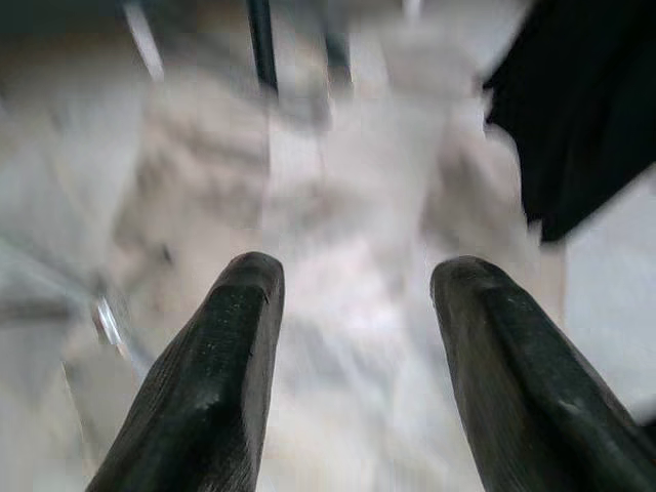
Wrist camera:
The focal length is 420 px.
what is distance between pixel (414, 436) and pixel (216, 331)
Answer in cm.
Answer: 71 cm
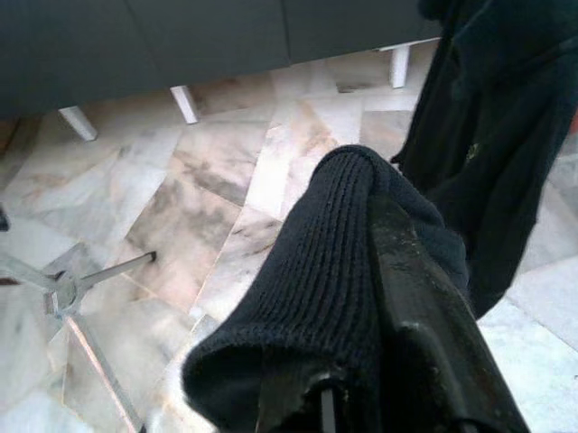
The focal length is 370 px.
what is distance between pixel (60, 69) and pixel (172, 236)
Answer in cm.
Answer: 55 cm
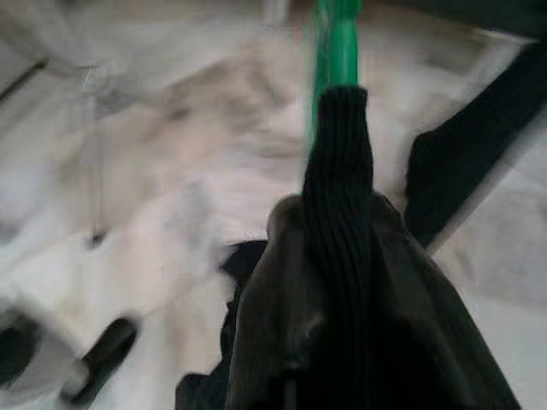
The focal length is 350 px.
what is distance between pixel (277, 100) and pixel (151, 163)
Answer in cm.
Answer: 40 cm
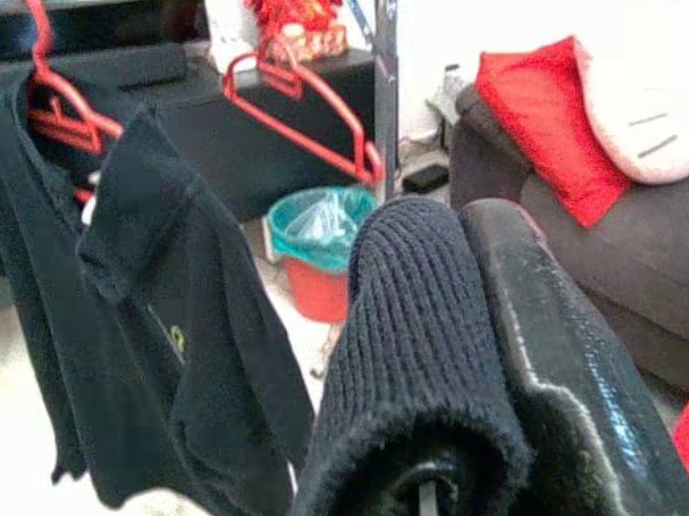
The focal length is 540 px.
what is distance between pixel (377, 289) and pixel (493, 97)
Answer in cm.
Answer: 100 cm
